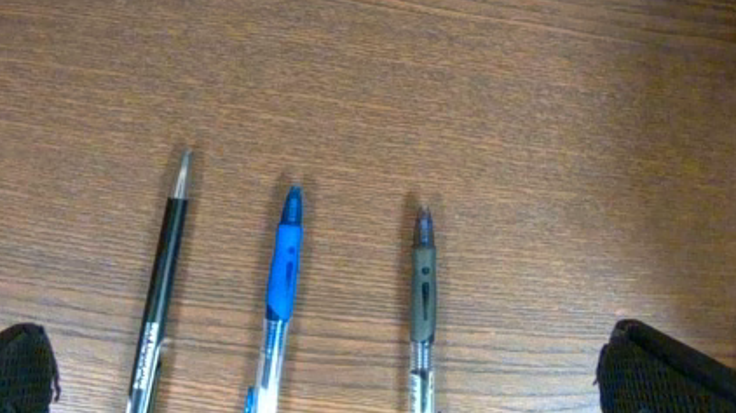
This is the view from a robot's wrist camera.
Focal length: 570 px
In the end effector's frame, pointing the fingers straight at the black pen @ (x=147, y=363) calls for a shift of 3.2 inches to the left and 4.5 inches down.
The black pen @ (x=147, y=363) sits 6.9 inches from the gripper's fingertips.
